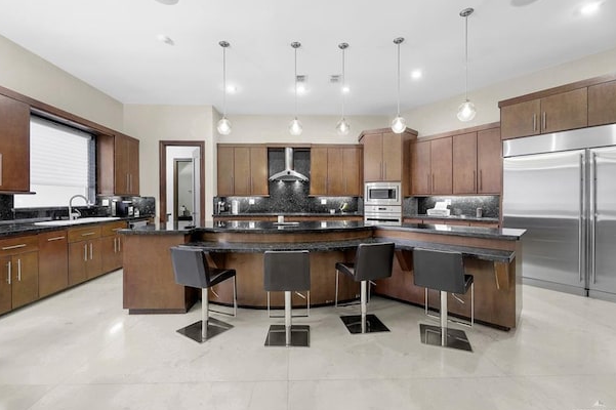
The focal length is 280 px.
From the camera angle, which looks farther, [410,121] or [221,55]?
[410,121]

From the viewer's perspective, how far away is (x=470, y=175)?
502 cm

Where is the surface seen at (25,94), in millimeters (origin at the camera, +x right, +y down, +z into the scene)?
(-3788, -1475, 3627)

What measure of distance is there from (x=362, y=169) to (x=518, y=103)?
2.96 meters

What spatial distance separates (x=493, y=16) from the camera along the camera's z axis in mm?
3098

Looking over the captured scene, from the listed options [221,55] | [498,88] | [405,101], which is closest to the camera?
[221,55]

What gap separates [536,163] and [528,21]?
190 cm

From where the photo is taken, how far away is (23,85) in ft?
11.8

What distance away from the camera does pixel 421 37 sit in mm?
3460

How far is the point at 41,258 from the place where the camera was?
331 cm

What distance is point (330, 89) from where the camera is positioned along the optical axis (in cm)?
506

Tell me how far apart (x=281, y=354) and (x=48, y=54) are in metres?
4.96

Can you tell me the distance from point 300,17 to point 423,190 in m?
3.97

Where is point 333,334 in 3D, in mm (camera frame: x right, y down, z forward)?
(243, 1236, 2629)

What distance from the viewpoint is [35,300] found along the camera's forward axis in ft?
10.8

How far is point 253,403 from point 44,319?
2753mm

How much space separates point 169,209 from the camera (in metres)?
7.08

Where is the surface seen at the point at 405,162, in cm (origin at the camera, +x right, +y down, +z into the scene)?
(200, -88, 574)

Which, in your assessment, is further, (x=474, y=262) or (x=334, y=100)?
(x=334, y=100)

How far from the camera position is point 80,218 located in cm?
463

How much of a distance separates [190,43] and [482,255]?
4.13 m

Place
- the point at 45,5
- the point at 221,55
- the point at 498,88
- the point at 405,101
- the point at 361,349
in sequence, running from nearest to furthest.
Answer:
the point at 361,349, the point at 45,5, the point at 221,55, the point at 498,88, the point at 405,101

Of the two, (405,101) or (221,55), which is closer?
(221,55)
